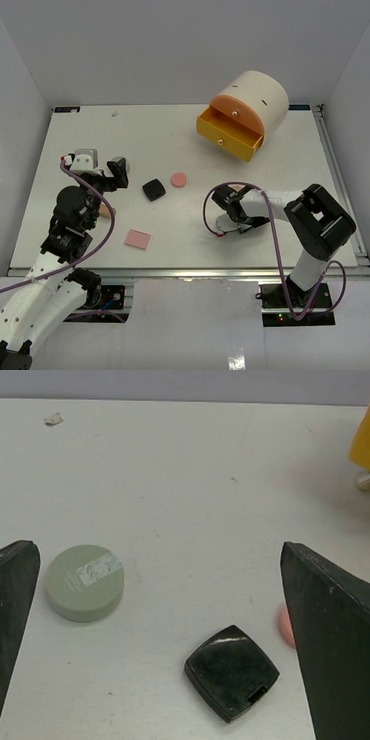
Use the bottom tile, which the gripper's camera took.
The real-world width of the shiny black square compact seen at 233,672 is close to 3 in.
The matte sage round compact seen at 86,580 lies at roughly 17 in from the camera.
